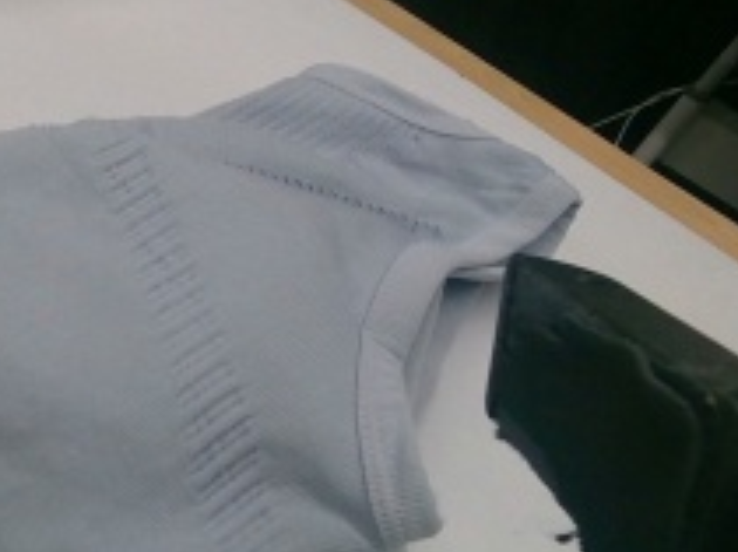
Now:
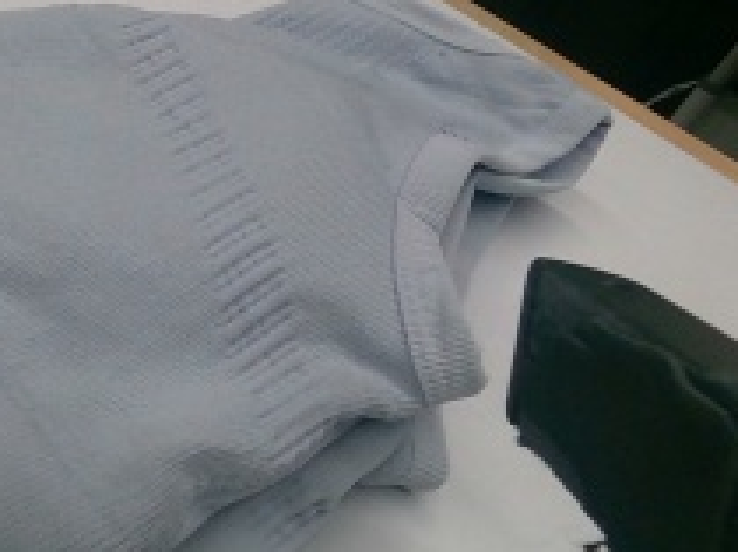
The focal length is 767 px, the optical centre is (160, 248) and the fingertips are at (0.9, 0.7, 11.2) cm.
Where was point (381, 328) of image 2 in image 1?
[343, 474]
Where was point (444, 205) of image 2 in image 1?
[410, 327]
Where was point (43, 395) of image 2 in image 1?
out of view
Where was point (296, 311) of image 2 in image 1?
[263, 457]
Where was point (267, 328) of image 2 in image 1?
[234, 473]
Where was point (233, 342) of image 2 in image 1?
[202, 489]
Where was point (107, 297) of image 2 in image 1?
[82, 449]
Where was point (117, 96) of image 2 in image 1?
[94, 228]
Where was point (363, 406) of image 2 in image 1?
out of view
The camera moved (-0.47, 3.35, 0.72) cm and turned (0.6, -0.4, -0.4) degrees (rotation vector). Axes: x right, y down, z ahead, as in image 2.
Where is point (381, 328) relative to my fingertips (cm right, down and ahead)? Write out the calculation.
Same point in image 1: (343, 474)
Lens distortion: small
Without the rotation = (343, 474) rotated by (-0.6, 0.4, 0.4) degrees = (348, 484)
Disparity in y = 484 - 328 = 156 px
Pixels from centre = 484 - 248 = 236 px
Depth = (focal length * move down - pixels from centre * move ahead) / disparity = (767 * 3.35 - 236 * 0.72) / 156 = (2569.45 - 169.92) / 156 = 2399.53 / 156 = 15.4 cm
Right of the camera = (x - centre x) * depth / focal length = (381 - 160) * 15.4 / 767 = 4.4 cm
Down from the camera = (y - centre y) * depth / focal length = (328 - 248) * 15.4 / 767 = 1.6 cm
Offset = (right, down, depth) - fingertips = (4.4, 1.6, 15.4) - (0.9, 0.7, 11.2) = (3.5, 0.9, 4.2) cm
Between the fingers? no
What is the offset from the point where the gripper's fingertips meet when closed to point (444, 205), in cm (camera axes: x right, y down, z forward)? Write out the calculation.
Same point in image 1: (410, 327)
Lens distortion: small
Without the rotation = (410, 327) rotated by (-0.6, 0.4, 0.4) degrees = (416, 337)
Disparity in y = 337 - 205 = 132 px
Pixels from centre = 337 - 248 = 89 px
Depth = (focal length * move down - pixels from centre * move ahead) / disparity = (767 * 3.35 - 89 * 0.72) / 132 = (2569.45 - 64.08) / 132 = 2505.37 / 132 = 19.0 cm
Right of the camera = (x - centre x) * depth / focal length = (444 - 160) * 19.0 / 767 = 7.0 cm
Down from the camera = (y - centre y) * depth / focal length = (205 - 248) * 19.0 / 767 = -1.1 cm
Offset = (right, down, depth) - fingertips = (7.0, -1.1, 19.0) - (0.9, 0.7, 11.2) = (6.1, -1.8, 7.8) cm
Between the fingers? no
